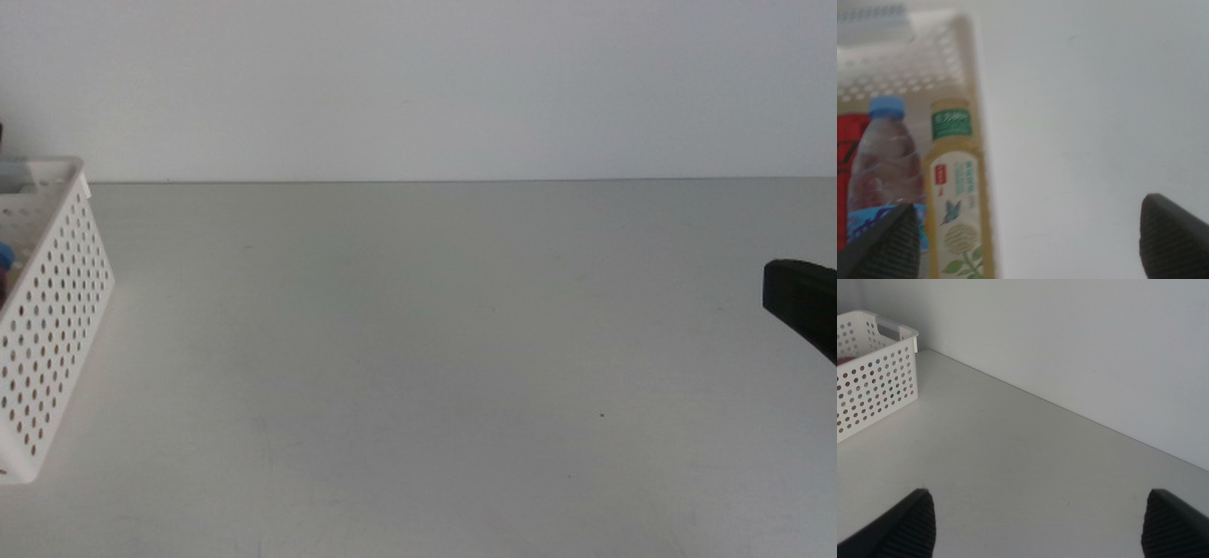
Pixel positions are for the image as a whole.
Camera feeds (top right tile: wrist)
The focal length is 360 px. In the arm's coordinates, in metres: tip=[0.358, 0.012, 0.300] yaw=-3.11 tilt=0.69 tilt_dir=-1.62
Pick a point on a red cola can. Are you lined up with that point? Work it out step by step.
Red cola can: at (841, 182)
Spot straight below the gripper: (1011, 247)
Offset right in the picture ≈ -0.161 m
Offset up in the picture ≈ 0.061 m
Picture right, in the arm's axes = (cos(yaw), sin(yaw)) = (cos(-3.11), sin(-3.11)) = (-1.000, -0.032)
Picture up, in the arm's axes = (-sin(yaw), cos(yaw)) = (0.032, -1.000)
Move = offset right × picture right + offset up × picture up = -0.161 × (-1.000, -0.032) + 0.061 × (0.032, -1.000) = (0.163, -0.056) m
Goal = tip + move = (0.358, 0.012) + (0.163, -0.056) = (0.521, -0.044) m
Distance to move = √(0.163² + (-0.056)²) = 0.172 m
Lined up (within 0.02 m)? 0.172 ≥ 0.02, so no
